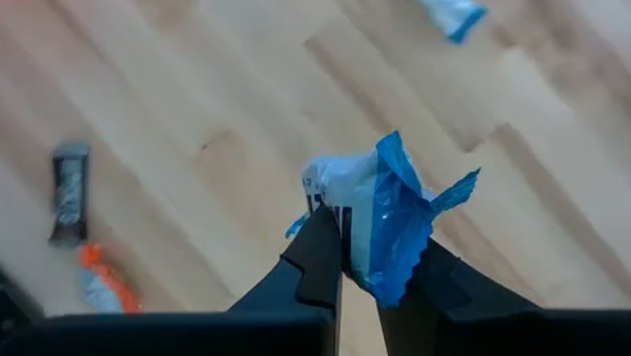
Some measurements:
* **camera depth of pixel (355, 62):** 33.4 centimeters
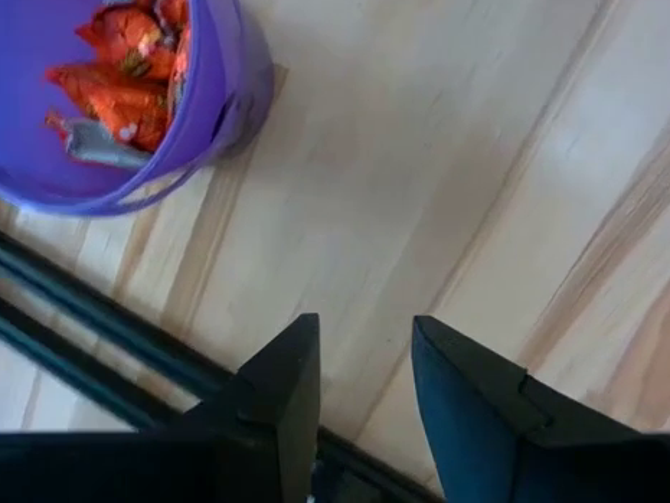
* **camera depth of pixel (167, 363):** 32.1 centimeters
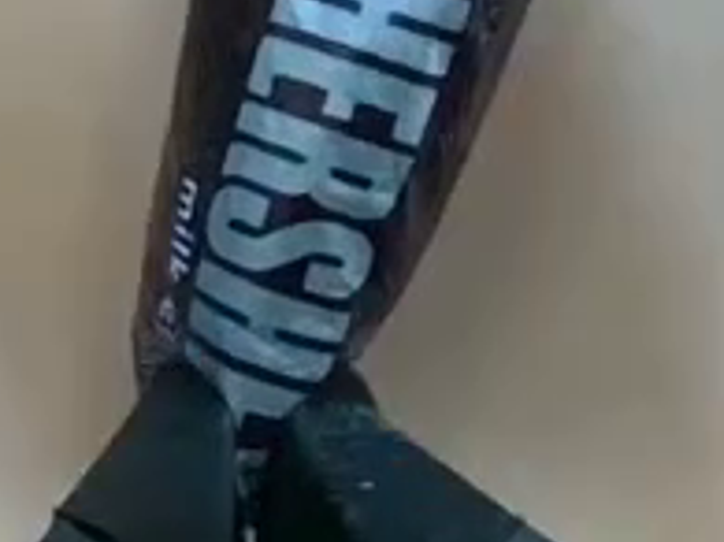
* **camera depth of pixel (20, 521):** 12.5 centimeters
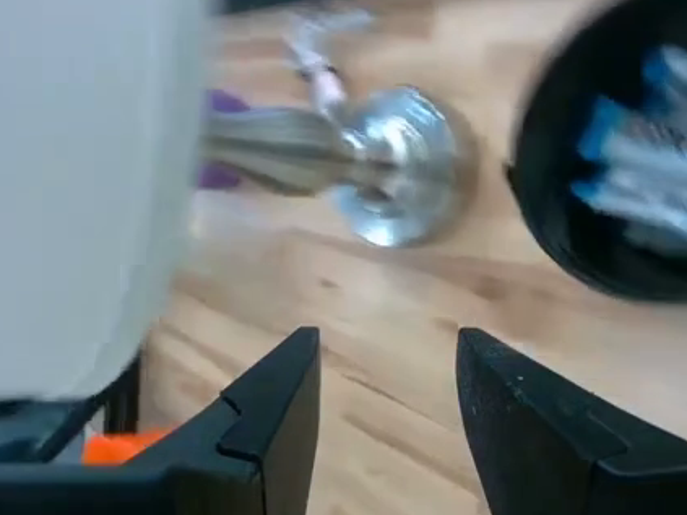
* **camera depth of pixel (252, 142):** 32.4 centimeters
